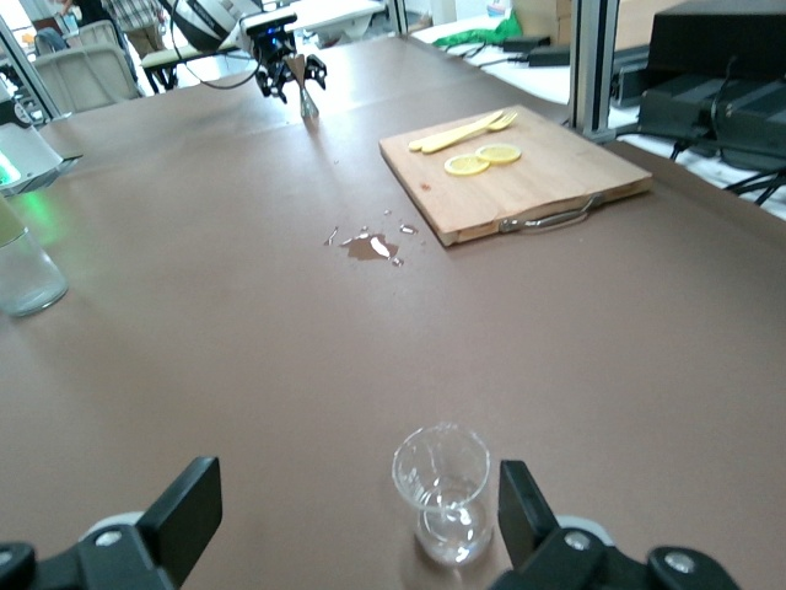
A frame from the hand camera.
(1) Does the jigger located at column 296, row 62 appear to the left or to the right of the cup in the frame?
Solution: left
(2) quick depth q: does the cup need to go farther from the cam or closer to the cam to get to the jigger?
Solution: farther
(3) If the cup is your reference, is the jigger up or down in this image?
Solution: up
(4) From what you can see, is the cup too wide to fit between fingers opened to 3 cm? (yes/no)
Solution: yes
